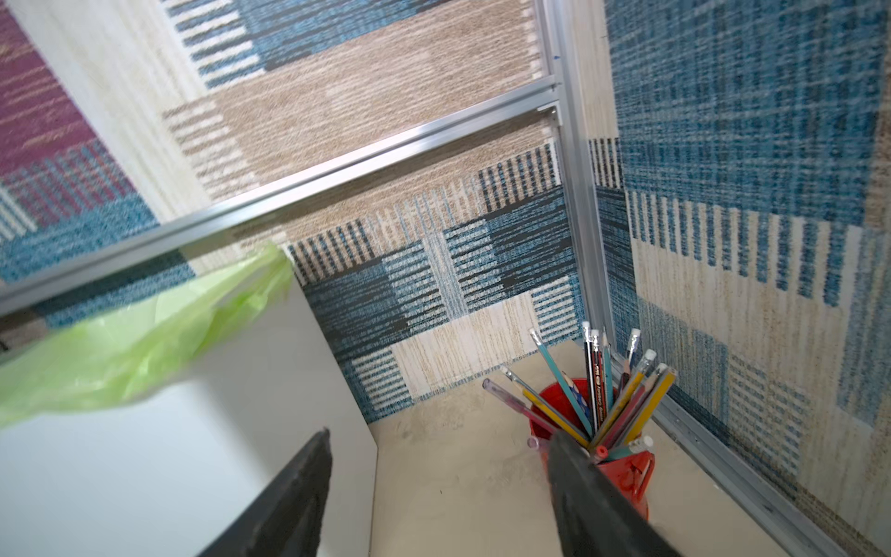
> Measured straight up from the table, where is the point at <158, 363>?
30.7 cm
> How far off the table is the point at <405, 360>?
6.2 cm
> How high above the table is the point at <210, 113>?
46.8 cm
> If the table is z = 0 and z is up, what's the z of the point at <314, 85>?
45.8 cm
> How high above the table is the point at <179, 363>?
30.0 cm
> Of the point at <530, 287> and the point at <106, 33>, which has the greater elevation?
the point at <106, 33>
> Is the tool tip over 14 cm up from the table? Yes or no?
yes
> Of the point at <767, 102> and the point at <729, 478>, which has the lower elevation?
the point at <729, 478>
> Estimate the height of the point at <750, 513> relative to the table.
0.0 cm
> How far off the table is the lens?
36.8 cm
